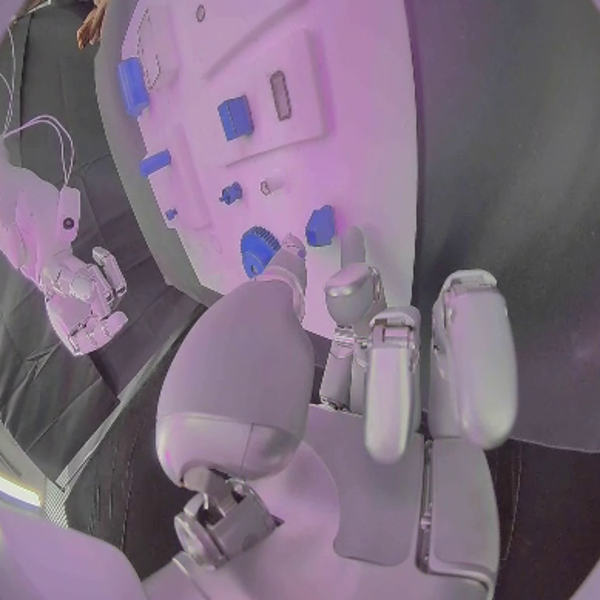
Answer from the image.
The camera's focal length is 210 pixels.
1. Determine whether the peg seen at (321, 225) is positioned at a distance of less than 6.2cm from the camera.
no
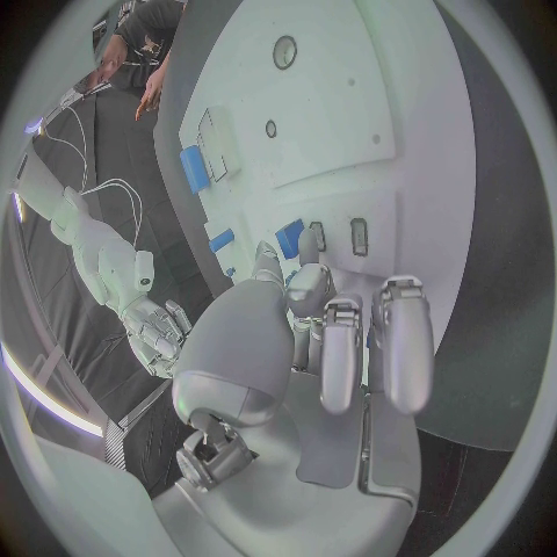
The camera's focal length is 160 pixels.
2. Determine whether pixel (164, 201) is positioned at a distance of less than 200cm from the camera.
yes
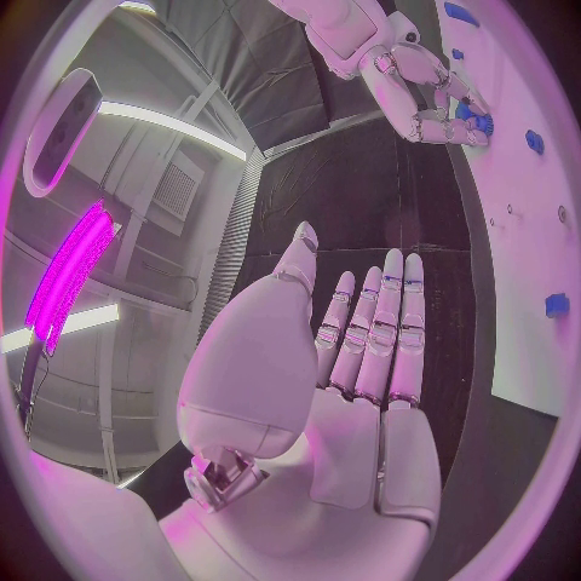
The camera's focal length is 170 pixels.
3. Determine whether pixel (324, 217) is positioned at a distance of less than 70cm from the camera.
no
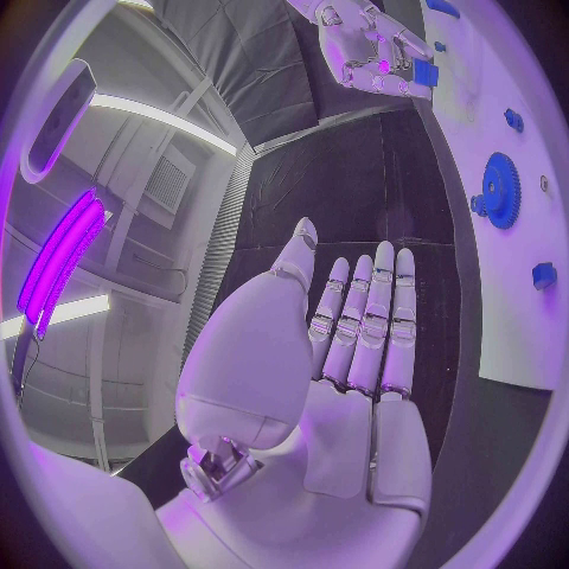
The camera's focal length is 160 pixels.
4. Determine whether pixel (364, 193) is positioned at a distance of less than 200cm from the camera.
yes
